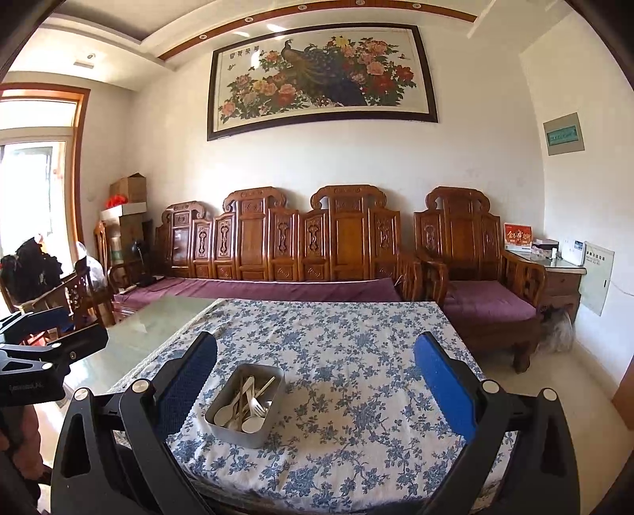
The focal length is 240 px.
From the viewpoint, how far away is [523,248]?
1330 millimetres

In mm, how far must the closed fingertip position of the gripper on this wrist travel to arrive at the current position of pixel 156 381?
85

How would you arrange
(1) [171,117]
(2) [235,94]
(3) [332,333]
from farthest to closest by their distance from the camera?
(1) [171,117] → (2) [235,94] → (3) [332,333]

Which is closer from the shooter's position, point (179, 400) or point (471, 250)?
point (179, 400)

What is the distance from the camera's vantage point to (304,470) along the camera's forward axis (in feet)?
1.026

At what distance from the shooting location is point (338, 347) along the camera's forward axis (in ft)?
2.301

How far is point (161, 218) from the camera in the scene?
6.437 feet

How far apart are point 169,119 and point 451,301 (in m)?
2.712

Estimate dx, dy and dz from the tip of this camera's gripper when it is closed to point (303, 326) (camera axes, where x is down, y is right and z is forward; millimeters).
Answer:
(169, -42, 701)

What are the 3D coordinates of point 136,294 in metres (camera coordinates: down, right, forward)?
(0.201, -1.309, 1.424)

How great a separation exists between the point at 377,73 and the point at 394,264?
4.696 feet

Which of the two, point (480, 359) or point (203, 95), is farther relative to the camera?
point (203, 95)

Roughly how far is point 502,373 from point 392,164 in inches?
60.73

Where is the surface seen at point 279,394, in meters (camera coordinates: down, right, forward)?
(0.275, -0.078, 0.474)

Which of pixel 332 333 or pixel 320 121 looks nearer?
pixel 332 333

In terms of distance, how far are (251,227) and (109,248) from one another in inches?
52.32

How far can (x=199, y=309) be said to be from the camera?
3.224 feet

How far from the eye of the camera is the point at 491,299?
1.082 metres

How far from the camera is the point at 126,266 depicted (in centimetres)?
159.4

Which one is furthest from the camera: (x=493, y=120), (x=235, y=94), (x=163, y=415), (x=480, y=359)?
(x=235, y=94)

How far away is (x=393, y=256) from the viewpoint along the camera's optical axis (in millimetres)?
1573

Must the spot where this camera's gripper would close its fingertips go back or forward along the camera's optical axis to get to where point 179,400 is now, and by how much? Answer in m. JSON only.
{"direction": "back", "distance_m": 0.056}

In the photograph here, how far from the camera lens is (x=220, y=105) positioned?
5.238 ft

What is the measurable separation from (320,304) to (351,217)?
0.810 m

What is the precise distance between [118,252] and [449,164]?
2.755 m

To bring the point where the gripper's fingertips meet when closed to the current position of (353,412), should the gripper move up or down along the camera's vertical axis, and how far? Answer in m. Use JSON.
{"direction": "down", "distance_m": 0.270}

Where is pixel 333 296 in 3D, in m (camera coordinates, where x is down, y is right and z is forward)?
(0.161, 0.100, 1.361)
